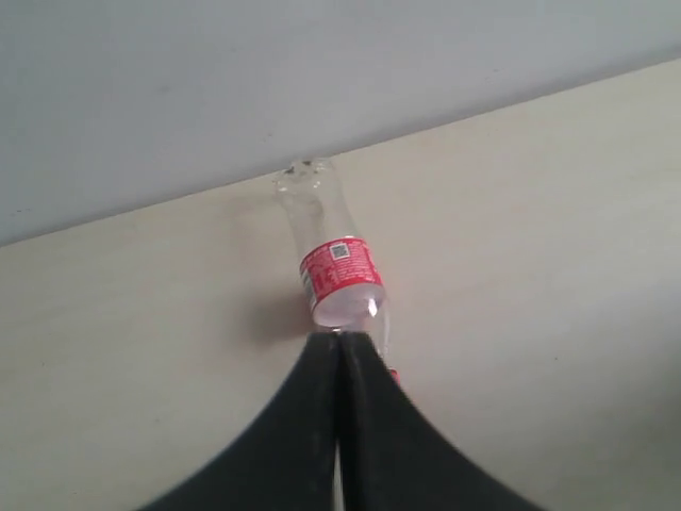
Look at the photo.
1. Determine whether the surface at <379, 359> is positioned at a distance of less than 40 millimeters from the camera.
No
2. Of the surface at <56, 214> and the surface at <25, 428>, which sits deeper in the scene?
The surface at <56, 214>
3. From the camera's point of view, is the surface at <521, 259> or the surface at <64, 27> farther away?
The surface at <521, 259>
4. Check if the surface at <446, 181> is closer to camera than the surface at <105, 36>.
No
